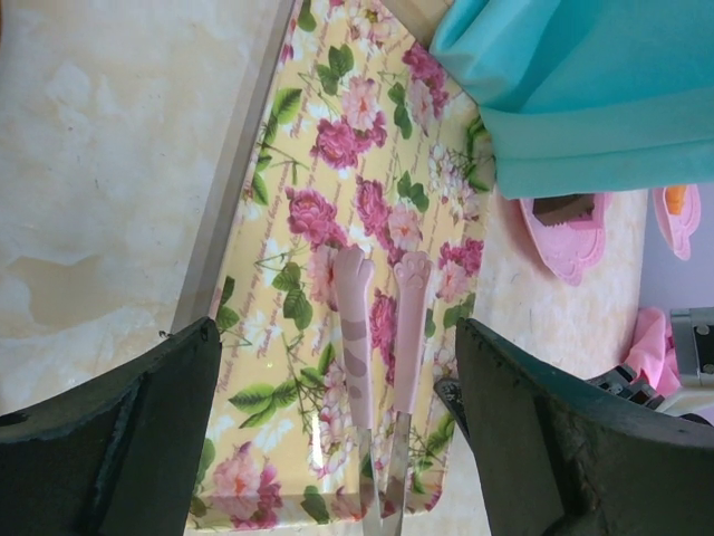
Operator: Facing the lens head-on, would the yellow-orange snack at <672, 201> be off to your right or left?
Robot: left
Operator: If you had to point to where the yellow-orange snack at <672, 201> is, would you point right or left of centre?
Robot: right
